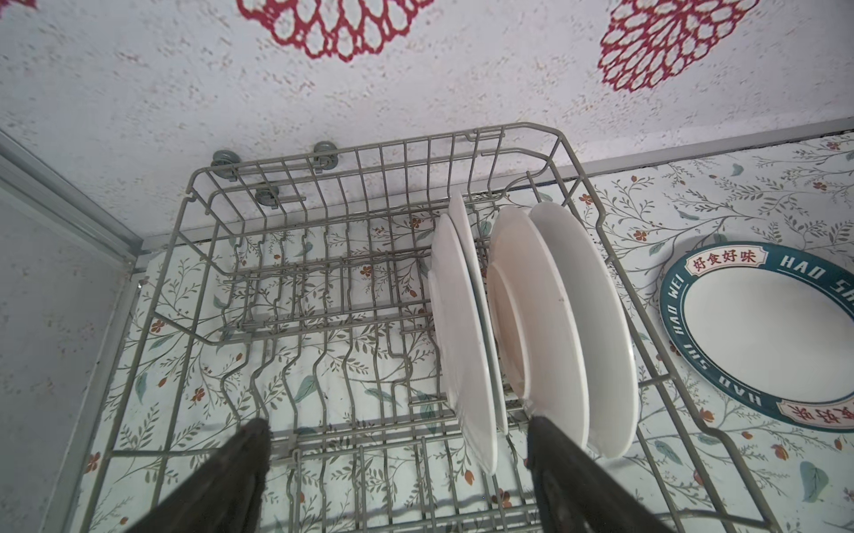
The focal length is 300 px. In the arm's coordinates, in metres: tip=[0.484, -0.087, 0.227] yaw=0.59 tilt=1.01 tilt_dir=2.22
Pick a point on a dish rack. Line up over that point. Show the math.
Dish rack: at (351, 206)
Spot straight below the gripper: (420, 450)
Offset right in the picture ≈ -0.087 m
Offset up in the picture ≈ 0.284 m
Picture right, in the arm's axes = (cos(yaw), sin(yaw)) = (cos(0.59), sin(0.59)) = (0.831, 0.556)
Picture up, in the arm's axes = (-sin(yaw), cos(yaw)) = (-0.556, 0.831)
Move = offset right · picture right + offset up · picture up = -0.087 · (0.831, 0.556) + 0.284 · (-0.556, 0.831) = (-0.230, 0.188) m
New position = tip + move = (0.484, -0.087) + (-0.230, 0.188) = (0.254, 0.101) m
Distance to move = √((-0.230)² + 0.188²) = 0.297 m
Lined up to begin with (within 0.02 m)? 0.297 ≥ 0.02, so no
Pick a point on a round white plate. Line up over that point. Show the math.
Round white plate: at (520, 254)
Spot straight below the gripper: (420, 450)
Offset right in the picture ≈ 0.075 m
Offset up in the picture ≈ 0.101 m
Picture right, in the arm's axes = (cos(yaw), sin(yaw)) = (cos(0.59), sin(0.59)) = (0.831, 0.556)
Picture up, in the arm's axes = (-sin(yaw), cos(yaw)) = (-0.556, 0.831)
Move = offset right · picture right + offset up · picture up = 0.075 · (0.831, 0.556) + 0.101 · (-0.556, 0.831) = (0.006, 0.126) m
New position = tip + move = (0.484, -0.087) + (0.006, 0.126) = (0.490, 0.039) m
Distance to move = √(0.006² + 0.126²) = 0.126 m
Lined up to begin with (within 0.02 m)? 0.126 ≥ 0.02, so no
